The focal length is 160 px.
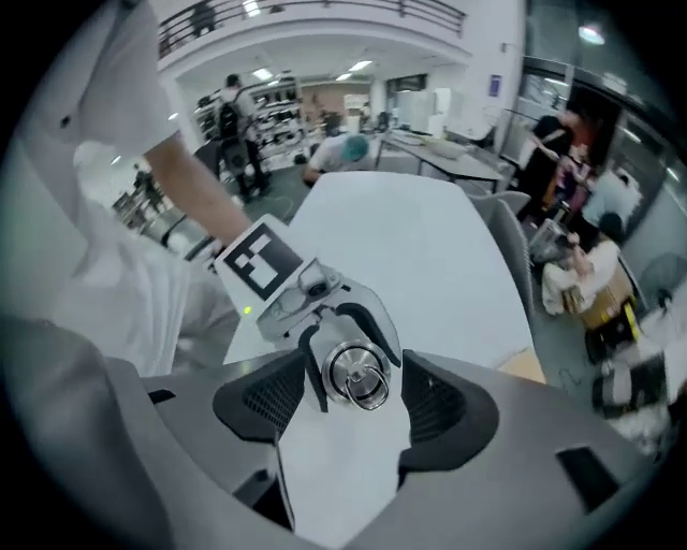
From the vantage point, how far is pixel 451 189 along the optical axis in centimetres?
57.2

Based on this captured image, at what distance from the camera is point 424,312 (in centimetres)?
29.3

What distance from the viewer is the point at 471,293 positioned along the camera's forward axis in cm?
30.6

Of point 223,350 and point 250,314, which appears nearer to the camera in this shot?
point 250,314

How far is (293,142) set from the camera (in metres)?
2.566

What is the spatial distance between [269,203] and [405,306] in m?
2.262

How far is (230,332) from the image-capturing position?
34.7cm

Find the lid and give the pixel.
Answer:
(360,374)

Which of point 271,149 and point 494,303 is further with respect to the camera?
point 271,149

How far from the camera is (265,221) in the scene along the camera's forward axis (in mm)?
138

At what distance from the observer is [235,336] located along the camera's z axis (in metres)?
0.259

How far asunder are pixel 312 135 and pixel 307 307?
12.384 ft

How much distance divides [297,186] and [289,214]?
71.1 cm

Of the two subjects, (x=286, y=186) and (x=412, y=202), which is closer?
(x=412, y=202)

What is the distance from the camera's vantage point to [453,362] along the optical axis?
0.207 ft

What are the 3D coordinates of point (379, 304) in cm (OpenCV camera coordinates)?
(3.1, 3.2, 16.7)

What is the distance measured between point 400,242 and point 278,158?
356.8 centimetres

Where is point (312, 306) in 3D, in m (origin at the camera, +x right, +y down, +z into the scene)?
(-0.037, 0.032, 0.158)
